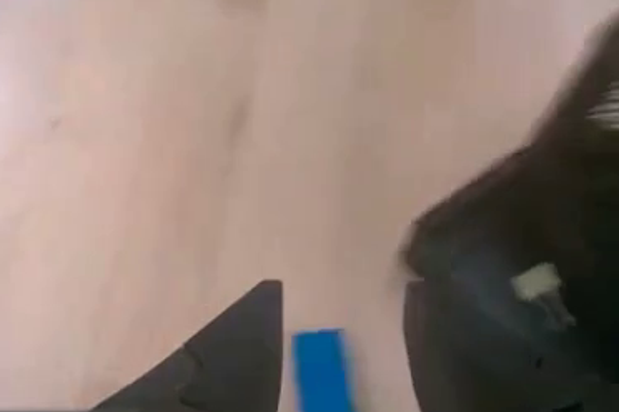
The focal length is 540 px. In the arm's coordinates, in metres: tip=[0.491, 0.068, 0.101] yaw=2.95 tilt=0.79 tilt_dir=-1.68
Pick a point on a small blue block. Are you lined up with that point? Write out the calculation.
Small blue block: pixel (326, 397)
Going straight down, the gripper lands at: (338, 391)
Gap right in the image ≈ -0.004 m
Gap up in the image ≈ -0.003 m
Image right, in the arm's axes = (cos(yaw), sin(yaw)) = (cos(2.95), sin(2.95)) = (-0.982, 0.190)
Image up, in the arm's axes = (-sin(yaw), cos(yaw)) = (-0.190, -0.982)
Move = gap right × image right + gap up × image up = -0.004 × (-0.982, 0.190) + (-0.003) × (-0.190, -0.982) = (0.004, 0.002) m
New position = tip + move = (0.491, 0.068) + (0.004, 0.002) = (0.495, 0.070) m
Length of the move = √(0.004² + 0.002²) = 0.004 m
Lined up (within 0.02 m)? 0.004 < 0.02, so yes
